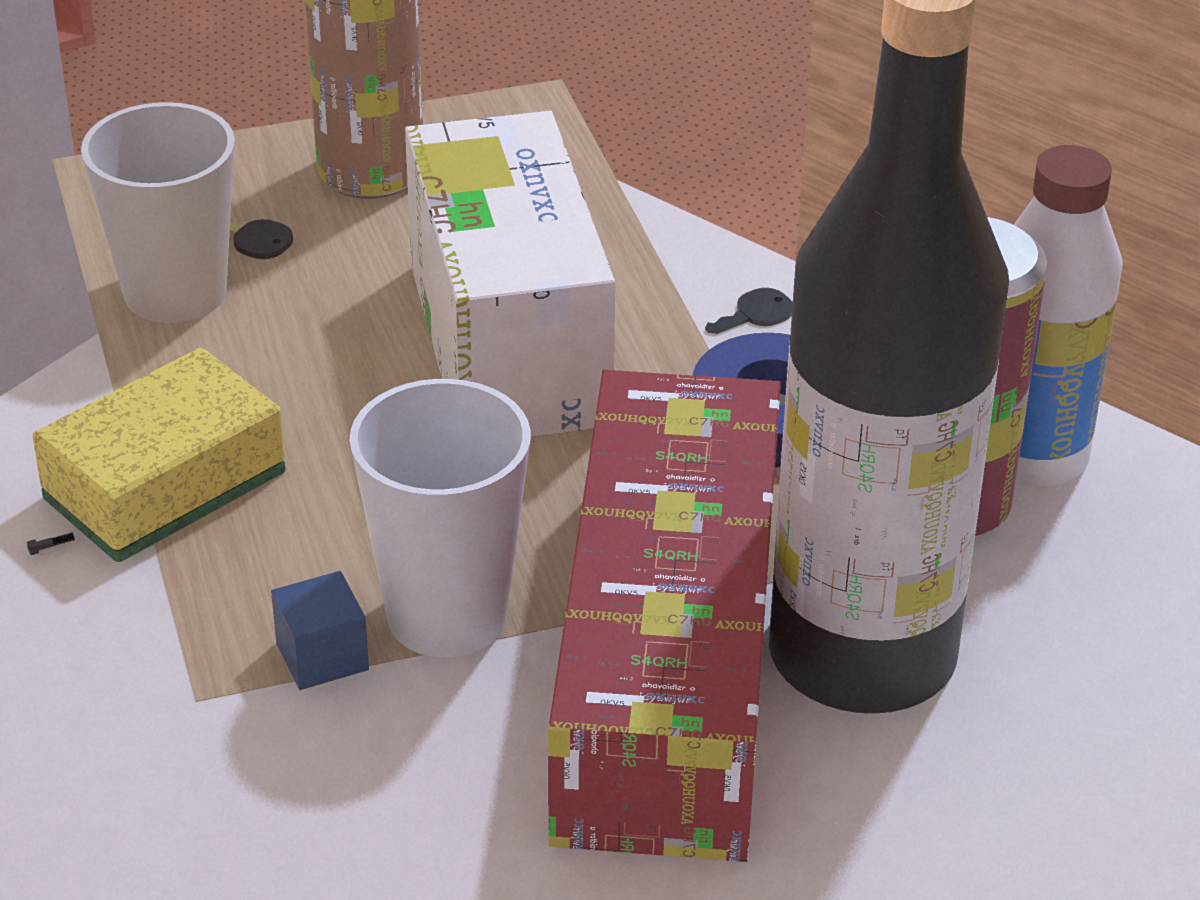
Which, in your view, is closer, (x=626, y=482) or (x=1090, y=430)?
(x=626, y=482)

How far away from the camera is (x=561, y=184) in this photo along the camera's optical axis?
116.7 centimetres

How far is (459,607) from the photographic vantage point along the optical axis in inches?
40.70

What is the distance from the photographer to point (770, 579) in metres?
1.092

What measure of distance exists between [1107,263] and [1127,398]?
0.593 m

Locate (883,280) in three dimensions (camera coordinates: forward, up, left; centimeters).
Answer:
(91.0, 5.8, -9.7)

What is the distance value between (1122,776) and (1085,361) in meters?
0.183

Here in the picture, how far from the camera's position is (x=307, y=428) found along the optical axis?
116.3 centimetres

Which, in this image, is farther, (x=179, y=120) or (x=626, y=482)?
(x=179, y=120)

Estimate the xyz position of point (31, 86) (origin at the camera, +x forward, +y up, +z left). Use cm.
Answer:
(158.0, 21.7, 33.9)

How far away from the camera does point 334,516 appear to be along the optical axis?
1.119 metres

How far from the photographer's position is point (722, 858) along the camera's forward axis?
3.195 ft

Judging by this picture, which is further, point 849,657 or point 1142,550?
point 1142,550

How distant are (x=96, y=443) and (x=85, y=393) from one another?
90mm

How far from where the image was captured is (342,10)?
122.5cm

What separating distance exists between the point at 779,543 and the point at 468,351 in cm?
17.9

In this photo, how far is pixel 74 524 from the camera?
3.642 feet
